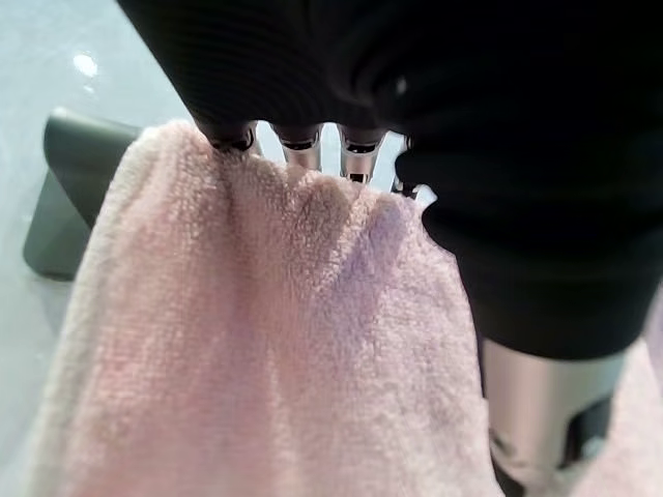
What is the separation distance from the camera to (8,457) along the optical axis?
128mm

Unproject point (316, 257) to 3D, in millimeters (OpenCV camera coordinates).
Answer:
(-10, -4, 141)

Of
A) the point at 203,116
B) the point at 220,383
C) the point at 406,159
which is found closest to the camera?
the point at 406,159

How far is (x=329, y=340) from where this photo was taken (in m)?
0.148

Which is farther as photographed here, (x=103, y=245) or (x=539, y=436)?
(x=103, y=245)

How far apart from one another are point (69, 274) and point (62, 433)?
74mm

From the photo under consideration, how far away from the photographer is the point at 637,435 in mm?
184

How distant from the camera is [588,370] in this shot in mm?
58

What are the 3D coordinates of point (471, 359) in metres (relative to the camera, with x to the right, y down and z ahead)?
(0.065, 0.046, 0.160)

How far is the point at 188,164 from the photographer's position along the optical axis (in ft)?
0.428

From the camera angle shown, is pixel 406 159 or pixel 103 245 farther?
pixel 103 245

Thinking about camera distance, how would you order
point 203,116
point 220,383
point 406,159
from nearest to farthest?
point 406,159 < point 203,116 < point 220,383

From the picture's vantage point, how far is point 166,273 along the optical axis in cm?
13.0

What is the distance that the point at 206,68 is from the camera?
0.072m

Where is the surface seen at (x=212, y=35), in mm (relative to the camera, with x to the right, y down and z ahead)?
(-25, -46, 64)

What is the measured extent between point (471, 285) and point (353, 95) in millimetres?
44

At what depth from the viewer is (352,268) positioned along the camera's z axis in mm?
145

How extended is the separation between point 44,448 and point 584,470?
16.6 centimetres

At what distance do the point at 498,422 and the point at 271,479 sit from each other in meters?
0.102

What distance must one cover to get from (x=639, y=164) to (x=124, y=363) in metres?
0.150

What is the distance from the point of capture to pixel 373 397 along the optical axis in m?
0.150

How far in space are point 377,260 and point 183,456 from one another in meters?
0.112

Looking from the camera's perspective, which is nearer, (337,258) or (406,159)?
(406,159)
